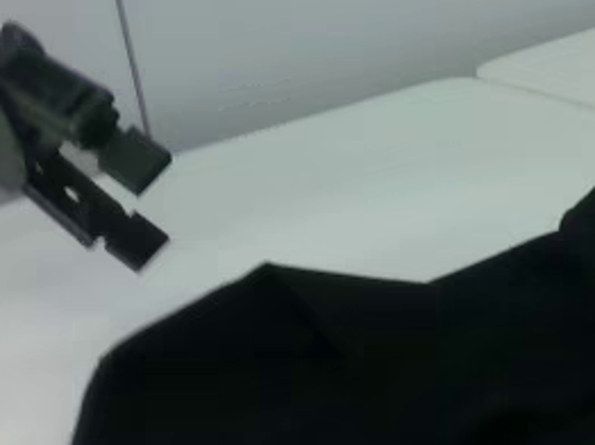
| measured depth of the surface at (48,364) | 23 in |
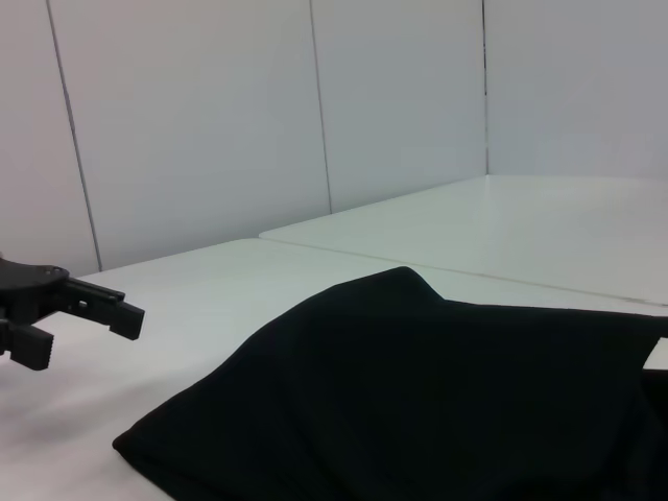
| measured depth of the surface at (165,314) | 24 in |
